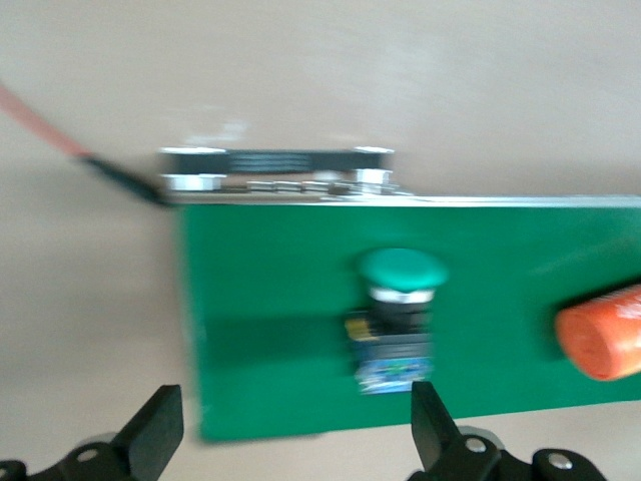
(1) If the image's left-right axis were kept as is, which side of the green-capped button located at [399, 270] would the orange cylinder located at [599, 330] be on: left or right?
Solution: right
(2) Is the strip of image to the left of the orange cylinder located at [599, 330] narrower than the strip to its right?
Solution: no
